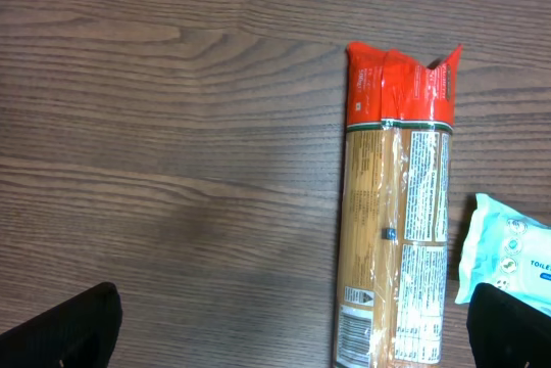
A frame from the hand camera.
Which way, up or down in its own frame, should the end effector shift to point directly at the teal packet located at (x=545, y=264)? down
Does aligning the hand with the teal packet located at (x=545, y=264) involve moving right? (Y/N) Y
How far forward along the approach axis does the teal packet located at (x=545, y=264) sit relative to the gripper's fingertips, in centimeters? 12.7 cm
